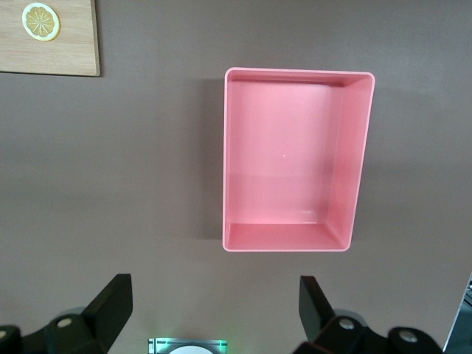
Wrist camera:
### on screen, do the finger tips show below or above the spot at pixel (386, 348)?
above

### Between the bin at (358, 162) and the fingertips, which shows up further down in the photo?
the fingertips

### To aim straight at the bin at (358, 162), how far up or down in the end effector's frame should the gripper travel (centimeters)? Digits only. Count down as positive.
-4.8

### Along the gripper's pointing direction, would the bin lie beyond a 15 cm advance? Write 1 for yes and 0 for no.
1

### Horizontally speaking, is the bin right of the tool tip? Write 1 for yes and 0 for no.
1

